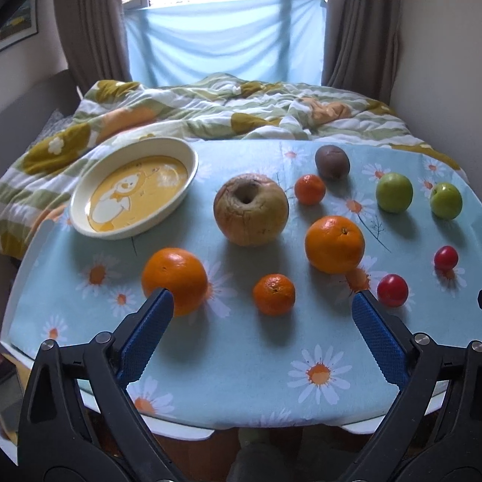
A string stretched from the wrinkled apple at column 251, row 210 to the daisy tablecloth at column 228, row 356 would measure 12.8 cm.
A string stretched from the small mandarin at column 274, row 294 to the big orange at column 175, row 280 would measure 7.8 cm.
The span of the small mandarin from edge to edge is 3.6 cm.
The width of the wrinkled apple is 6.9 cm.
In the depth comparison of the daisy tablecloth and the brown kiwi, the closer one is the daisy tablecloth.
